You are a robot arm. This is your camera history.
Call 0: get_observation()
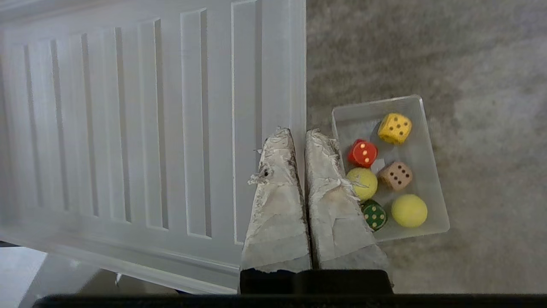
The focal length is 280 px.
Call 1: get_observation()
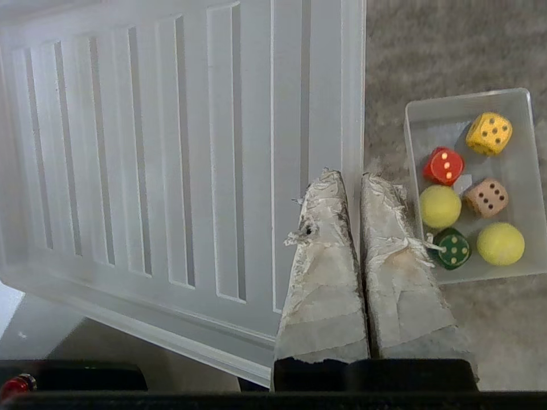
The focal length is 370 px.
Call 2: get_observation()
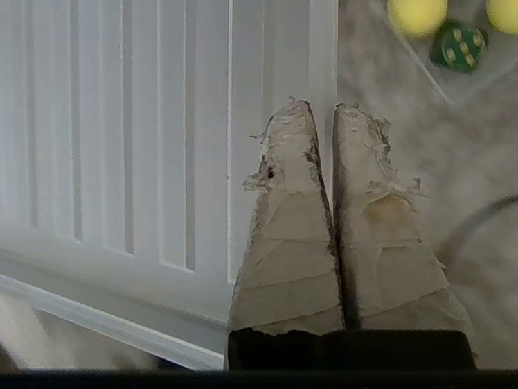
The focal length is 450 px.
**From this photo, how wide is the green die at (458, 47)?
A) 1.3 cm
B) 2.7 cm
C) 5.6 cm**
C

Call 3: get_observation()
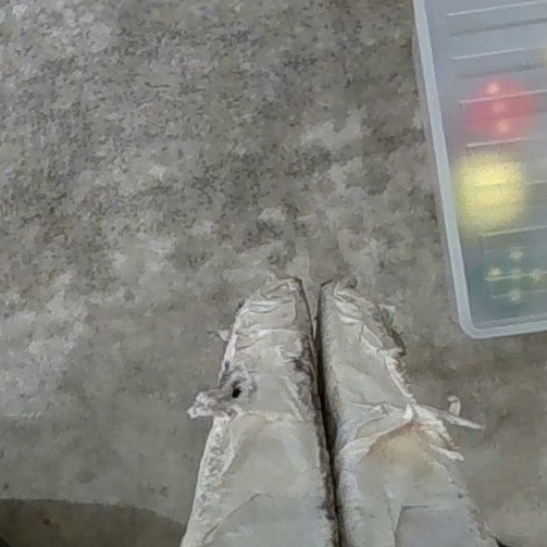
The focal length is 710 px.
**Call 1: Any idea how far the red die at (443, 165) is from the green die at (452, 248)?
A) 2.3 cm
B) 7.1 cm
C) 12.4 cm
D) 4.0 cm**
C

